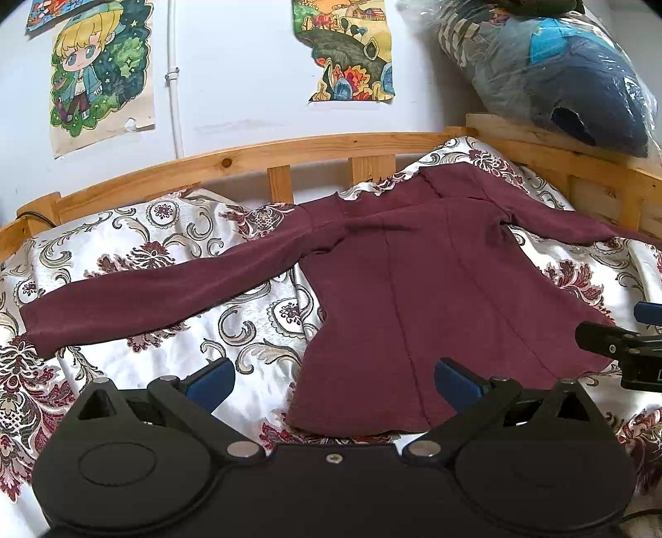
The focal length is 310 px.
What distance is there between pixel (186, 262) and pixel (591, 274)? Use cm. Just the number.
61.6
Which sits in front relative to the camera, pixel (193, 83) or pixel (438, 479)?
pixel (438, 479)
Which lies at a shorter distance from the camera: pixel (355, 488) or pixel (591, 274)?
pixel (355, 488)
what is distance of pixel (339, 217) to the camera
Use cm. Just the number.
58.4
